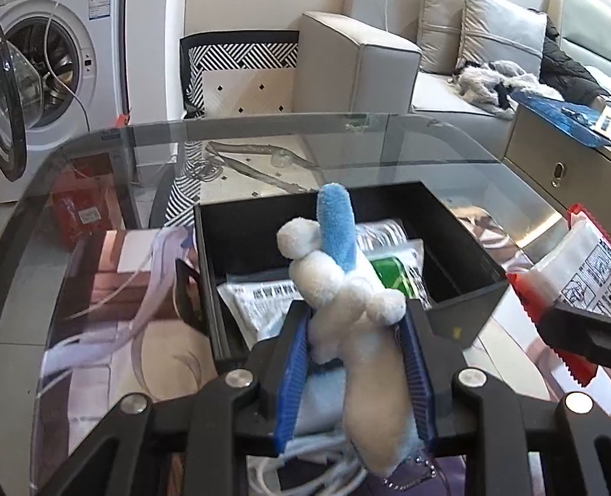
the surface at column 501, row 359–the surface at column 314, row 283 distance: 8.1 inches
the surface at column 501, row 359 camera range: 9.2 inches
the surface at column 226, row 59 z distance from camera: 55.2 inches
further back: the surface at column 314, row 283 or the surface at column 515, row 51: the surface at column 515, row 51
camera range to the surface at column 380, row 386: 4.0 inches
